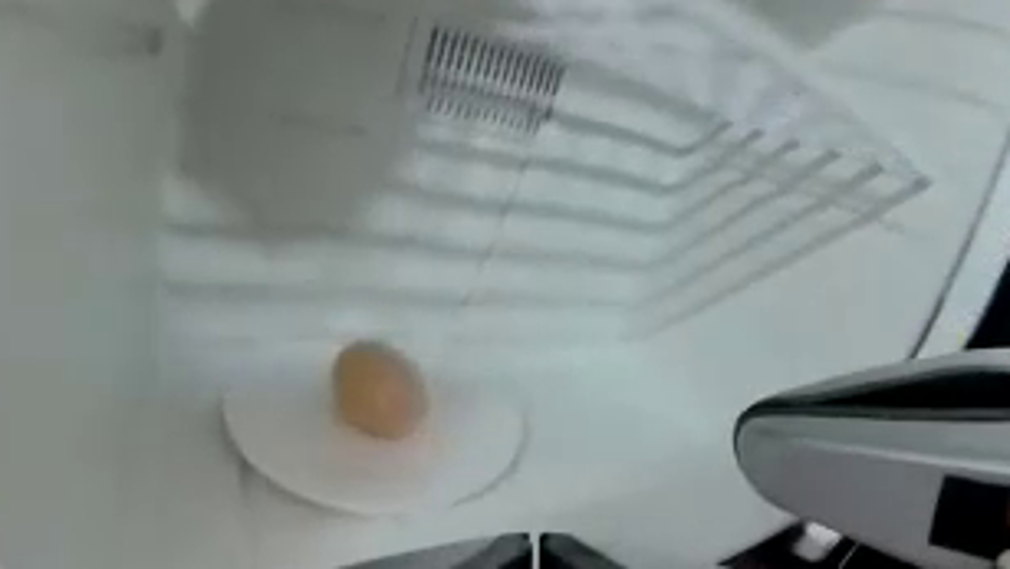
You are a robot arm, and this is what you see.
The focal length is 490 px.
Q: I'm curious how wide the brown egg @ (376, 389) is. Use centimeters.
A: 4.5 cm
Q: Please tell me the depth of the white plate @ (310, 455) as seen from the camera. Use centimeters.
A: 21.5 cm
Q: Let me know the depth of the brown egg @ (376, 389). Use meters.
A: 0.228 m
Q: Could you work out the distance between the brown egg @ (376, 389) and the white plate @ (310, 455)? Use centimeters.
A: 4.4 cm
